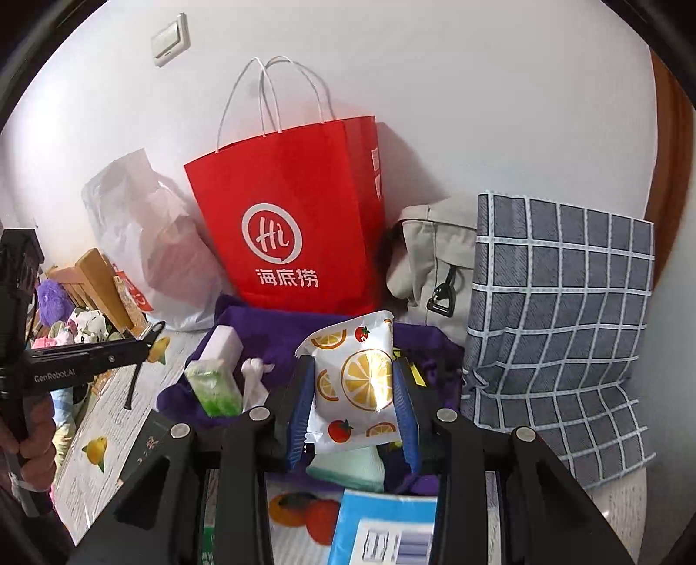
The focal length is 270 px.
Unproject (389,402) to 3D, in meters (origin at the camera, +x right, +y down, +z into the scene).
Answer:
(0.017, 0.049, 0.116)

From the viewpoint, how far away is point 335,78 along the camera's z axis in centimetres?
26.3

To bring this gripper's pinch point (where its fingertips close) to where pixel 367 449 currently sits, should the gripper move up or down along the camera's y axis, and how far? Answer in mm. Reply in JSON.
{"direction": "down", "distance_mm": 103}

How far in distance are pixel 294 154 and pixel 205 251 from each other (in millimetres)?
261

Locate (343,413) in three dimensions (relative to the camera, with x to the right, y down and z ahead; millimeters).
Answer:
(-5, 56, 117)

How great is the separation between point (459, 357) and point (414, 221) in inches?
6.49

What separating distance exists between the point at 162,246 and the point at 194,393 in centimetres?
22.0

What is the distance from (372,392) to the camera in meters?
0.12

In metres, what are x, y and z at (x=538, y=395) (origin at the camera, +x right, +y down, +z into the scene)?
(0.214, 0.116, 0.241)

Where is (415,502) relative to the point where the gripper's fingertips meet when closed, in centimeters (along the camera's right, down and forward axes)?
(4.6, 12.2, 2.7)

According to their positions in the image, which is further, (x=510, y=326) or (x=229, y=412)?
(x=229, y=412)

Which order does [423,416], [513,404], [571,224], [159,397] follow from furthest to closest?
[159,397] > [513,404] > [571,224] > [423,416]

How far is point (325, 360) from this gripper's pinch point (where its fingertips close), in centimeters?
1.6

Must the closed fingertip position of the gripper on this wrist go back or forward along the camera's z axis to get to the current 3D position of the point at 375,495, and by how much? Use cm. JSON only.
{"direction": "forward", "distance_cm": 3.7}

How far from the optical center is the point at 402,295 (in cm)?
34.0

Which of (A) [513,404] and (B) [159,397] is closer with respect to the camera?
(A) [513,404]

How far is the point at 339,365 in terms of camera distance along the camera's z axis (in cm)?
12.7

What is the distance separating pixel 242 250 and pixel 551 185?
450 millimetres

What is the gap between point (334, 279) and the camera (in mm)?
333

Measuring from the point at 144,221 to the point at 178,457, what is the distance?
1.213 feet

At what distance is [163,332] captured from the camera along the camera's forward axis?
43.1cm

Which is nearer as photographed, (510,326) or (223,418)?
(510,326)

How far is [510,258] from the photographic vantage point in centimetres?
20.5

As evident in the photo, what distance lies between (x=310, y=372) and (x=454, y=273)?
0.738 ft

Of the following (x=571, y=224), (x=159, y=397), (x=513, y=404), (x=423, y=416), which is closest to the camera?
(x=423, y=416)

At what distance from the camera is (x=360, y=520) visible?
151mm

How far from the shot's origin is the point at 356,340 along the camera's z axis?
0.13 m
